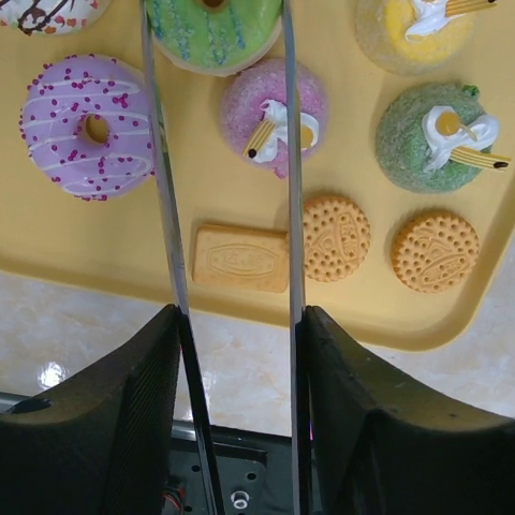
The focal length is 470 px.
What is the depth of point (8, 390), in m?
0.31
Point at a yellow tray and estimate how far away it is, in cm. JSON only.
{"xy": [56, 238], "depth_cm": 27.0}
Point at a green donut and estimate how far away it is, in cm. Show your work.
Pixel: (214, 34)
Opposite edges: (156, 38), (275, 38)
Span in the image = 275 - 156 = 119 px
Actual span ≈ 4.4 cm
Depth = focal length × actual span / span in the image = 470 × 4.4 / 119 = 17.4 cm
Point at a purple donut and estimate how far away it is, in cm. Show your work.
Pixel: (88, 88)
Opposite edges: (78, 57), (92, 199)
Span in the image = √((92 - 78)² + (199 - 57)²) = 143 px
Actual span ≈ 6.5 cm
Depth = focal length × actual span / span in the image = 470 × 6.5 / 143 = 21.4 cm
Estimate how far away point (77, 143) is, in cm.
22.5
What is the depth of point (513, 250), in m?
0.28
